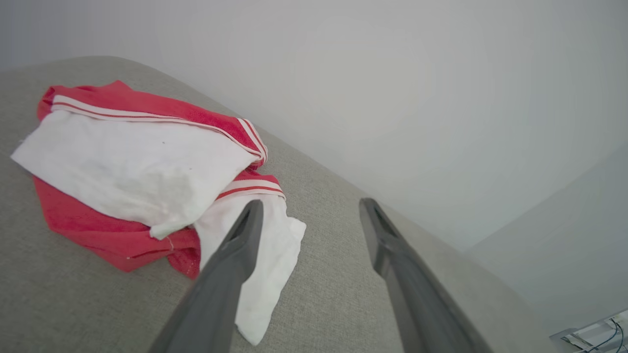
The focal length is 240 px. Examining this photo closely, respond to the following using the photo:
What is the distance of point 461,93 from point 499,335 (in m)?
0.458

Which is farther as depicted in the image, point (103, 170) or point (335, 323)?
point (335, 323)

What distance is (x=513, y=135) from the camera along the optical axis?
57.9 cm

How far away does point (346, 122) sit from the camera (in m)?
0.580

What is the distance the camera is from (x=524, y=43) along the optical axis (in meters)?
0.466

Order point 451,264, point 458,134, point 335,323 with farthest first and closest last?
point 458,134 → point 451,264 → point 335,323

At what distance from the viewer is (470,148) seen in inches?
23.71

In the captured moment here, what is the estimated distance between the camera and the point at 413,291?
0.210 ft

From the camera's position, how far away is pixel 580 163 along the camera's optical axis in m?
0.611

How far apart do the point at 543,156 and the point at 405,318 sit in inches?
31.28

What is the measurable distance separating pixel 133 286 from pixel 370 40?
0.514 meters

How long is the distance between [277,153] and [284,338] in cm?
25.7

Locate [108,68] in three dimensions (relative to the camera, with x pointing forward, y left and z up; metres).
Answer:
(0.341, 0.293, 0.146)

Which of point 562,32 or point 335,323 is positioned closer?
point 335,323

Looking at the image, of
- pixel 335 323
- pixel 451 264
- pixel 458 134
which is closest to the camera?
pixel 335 323

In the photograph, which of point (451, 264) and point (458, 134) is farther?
point (458, 134)

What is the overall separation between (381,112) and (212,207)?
0.458 metres

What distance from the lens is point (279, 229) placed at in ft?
0.775

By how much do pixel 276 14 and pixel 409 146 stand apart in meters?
0.420

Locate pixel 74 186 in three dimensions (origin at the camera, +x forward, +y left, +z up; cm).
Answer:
(16.2, 16.3, -1.1)

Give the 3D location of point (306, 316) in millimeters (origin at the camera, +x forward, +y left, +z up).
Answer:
(213, 5, -130)

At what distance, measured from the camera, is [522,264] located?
916mm

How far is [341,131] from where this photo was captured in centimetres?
59.2
